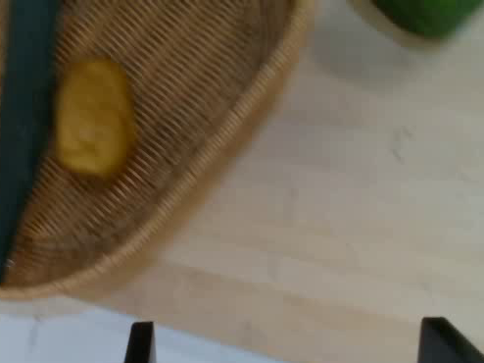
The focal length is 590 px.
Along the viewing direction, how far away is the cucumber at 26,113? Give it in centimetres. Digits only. 38.8
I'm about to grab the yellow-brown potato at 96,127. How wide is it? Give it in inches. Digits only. 2.1
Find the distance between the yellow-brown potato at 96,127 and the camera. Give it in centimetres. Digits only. 39.8
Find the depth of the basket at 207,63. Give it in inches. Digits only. 17.8
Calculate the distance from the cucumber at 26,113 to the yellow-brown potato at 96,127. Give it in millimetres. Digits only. 45
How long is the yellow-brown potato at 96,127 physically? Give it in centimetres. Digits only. 8.3
